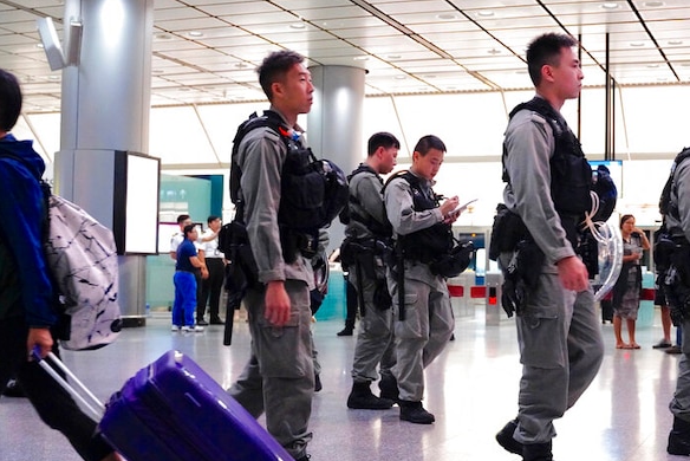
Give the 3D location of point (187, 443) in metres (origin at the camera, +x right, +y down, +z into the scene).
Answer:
(-0.42, 0.57, 2.85)

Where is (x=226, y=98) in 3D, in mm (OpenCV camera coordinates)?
(-2595, -2879, 23629)

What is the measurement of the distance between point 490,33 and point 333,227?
468 cm

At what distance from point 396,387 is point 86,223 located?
377cm

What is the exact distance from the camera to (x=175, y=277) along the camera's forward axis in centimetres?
1409

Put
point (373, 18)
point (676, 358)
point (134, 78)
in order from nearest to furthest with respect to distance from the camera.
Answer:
1. point (676, 358)
2. point (134, 78)
3. point (373, 18)

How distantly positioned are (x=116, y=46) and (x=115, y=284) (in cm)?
1012

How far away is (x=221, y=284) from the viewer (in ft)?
52.9

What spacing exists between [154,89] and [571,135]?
765 inches

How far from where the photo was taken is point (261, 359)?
3572mm

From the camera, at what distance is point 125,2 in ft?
42.6

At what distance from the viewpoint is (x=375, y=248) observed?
6266 mm

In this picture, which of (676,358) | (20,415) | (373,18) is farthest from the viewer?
(373,18)

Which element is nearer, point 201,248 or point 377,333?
point 377,333

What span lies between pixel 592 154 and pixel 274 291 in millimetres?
19209

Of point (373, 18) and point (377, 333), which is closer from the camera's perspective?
point (377, 333)

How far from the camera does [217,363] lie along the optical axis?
9163mm

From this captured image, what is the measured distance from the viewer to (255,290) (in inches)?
142

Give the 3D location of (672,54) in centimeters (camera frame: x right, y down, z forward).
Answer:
(549, -294, 1791)

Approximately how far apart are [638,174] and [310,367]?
19.3m

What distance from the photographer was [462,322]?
58.6 feet

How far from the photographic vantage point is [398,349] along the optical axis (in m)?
6.01

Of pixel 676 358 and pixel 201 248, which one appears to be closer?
pixel 676 358
